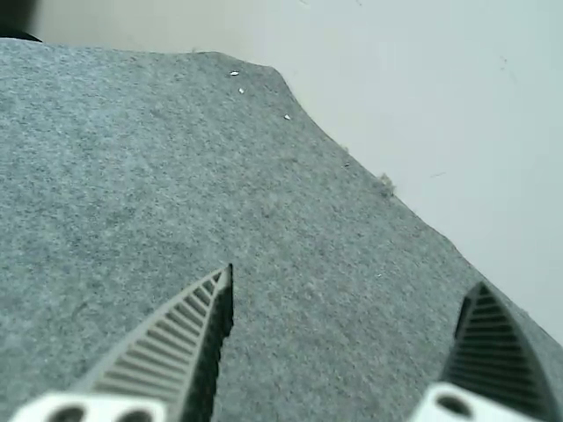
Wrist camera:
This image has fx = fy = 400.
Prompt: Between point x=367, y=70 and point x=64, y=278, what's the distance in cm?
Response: 40.6 centimeters

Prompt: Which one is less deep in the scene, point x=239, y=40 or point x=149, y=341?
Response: Point x=149, y=341

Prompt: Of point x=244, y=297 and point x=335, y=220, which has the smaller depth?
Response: Point x=244, y=297

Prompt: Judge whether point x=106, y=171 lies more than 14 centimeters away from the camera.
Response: Yes

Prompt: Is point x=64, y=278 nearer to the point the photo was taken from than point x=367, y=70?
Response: Yes

